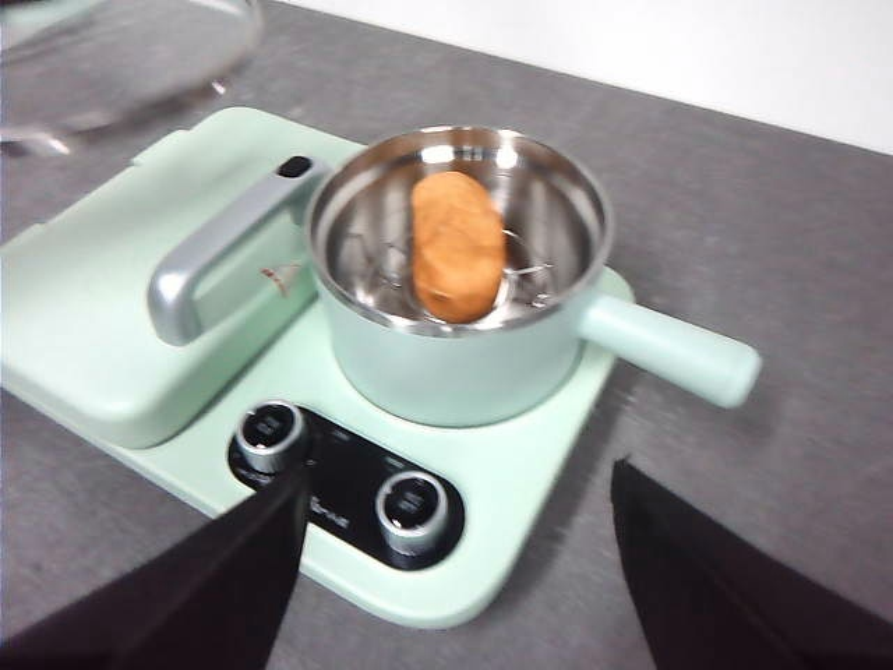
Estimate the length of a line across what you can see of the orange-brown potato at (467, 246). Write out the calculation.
Physical size ≈ 4.8 cm
Edges: (411, 248), (505, 246)
Size in pixels = √((505 - 411)² + (248 - 246)²) = 94 px
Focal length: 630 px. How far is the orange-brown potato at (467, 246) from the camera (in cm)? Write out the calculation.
Distance = focal length · physical size / size in pixels = 630 · 4.8 / 94 = 32.2 cm
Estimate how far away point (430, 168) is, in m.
0.37
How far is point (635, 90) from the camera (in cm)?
67.2
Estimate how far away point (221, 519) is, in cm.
9.8
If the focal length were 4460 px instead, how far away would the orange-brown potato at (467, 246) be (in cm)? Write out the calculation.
Distance = focal length · physical size / size in pixels = 4460 · 4.8 / 94 = 227.7 cm
